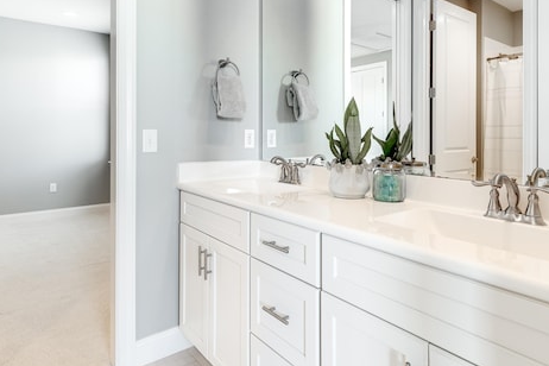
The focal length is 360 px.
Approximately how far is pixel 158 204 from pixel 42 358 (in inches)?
37.0

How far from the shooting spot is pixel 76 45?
4.73 metres

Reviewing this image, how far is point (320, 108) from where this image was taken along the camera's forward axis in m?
1.80

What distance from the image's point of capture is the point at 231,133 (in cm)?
194

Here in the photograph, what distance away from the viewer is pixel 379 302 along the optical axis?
0.86 m

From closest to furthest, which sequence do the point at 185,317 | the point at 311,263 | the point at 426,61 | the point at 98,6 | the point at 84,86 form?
the point at 311,263 < the point at 426,61 < the point at 185,317 < the point at 98,6 < the point at 84,86

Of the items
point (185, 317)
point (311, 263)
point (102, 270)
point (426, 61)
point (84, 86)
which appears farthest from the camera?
point (84, 86)

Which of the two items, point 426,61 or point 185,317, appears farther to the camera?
point 185,317

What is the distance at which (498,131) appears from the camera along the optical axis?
44.3 inches

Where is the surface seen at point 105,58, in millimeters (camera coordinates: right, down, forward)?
(-2368, -1750, 4961)

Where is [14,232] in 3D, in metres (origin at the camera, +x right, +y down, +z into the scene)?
(-2.86, 0.53, 4.07)

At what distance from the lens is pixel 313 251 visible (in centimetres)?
103

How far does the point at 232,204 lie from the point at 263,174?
71cm

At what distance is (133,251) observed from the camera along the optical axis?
168cm

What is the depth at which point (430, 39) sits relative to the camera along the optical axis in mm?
1294

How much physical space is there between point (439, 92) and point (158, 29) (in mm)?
1269

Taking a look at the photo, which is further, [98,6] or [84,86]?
[84,86]

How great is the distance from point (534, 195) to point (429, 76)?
21.6 inches

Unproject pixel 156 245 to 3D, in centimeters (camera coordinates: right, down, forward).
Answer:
(-56, 29, 175)

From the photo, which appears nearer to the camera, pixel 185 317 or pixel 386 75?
pixel 386 75

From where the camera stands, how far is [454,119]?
1256 mm

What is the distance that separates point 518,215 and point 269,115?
132 cm

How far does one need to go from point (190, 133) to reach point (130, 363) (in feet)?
3.59
